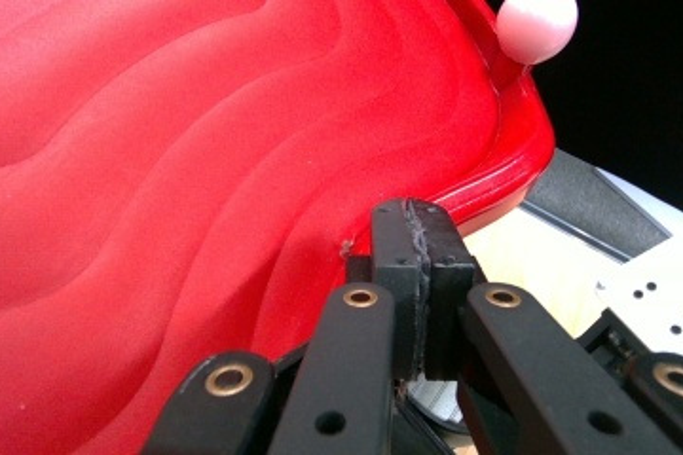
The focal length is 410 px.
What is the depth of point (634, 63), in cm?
94.0
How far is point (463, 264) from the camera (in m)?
0.079
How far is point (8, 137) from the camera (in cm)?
8.5
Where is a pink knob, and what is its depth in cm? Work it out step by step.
Pixel: (534, 23)
Edges: (498, 34), (572, 34)
Size in pixels = 572 - 498 = 74 px
Actual size ≈ 2.8 cm
Distance from the camera = focal length · actual size / size in pixels = 410 · 2.8 / 74 = 15.5 cm
